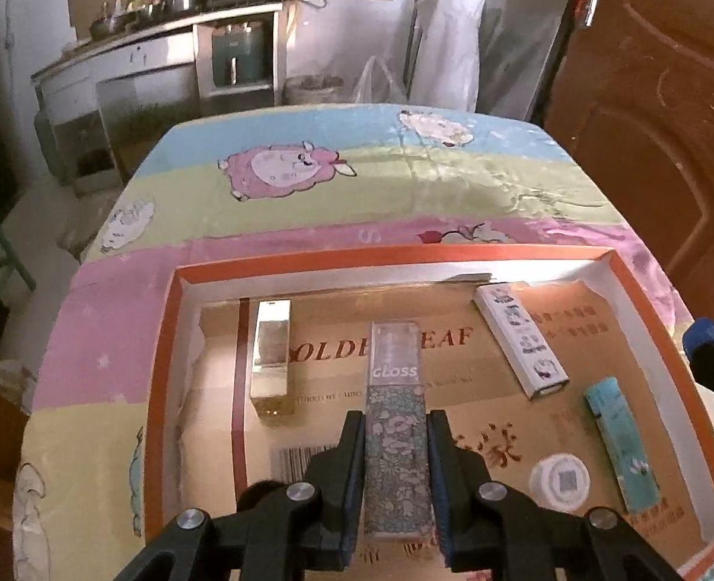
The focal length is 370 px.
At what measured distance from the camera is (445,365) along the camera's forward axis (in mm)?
188

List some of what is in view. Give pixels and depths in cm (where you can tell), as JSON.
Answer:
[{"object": "sheep-pattern cloth", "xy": [402, 180], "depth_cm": 31.5}, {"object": "teal box", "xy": [622, 444], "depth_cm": 14.3}, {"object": "gold box", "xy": [270, 367], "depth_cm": 16.3}, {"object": "orange-rimmed tray", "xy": [165, 352], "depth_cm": 16.4}, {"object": "white cap", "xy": [560, 483], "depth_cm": 13.1}, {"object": "kitchen counter", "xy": [165, 38]}]

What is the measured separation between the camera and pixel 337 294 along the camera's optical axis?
0.719ft

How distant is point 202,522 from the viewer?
0.065m

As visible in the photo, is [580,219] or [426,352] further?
[580,219]

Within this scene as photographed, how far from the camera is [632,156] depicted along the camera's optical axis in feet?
1.816

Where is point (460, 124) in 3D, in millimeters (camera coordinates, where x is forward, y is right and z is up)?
(425, 128, 219)

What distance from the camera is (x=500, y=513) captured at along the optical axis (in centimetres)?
6.4

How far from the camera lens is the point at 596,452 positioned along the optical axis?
0.498ft

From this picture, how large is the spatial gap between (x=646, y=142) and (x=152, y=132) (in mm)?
1861

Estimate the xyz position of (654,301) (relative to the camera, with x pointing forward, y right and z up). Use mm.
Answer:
(235, 253, -3)

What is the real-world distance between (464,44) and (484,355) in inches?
49.06

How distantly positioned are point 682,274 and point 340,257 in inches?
24.21

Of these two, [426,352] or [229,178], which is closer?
[426,352]

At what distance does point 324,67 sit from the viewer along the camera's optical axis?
1.644 m

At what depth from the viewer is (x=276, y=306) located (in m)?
0.191

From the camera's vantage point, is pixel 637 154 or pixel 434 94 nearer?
pixel 637 154

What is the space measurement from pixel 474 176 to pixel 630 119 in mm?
554
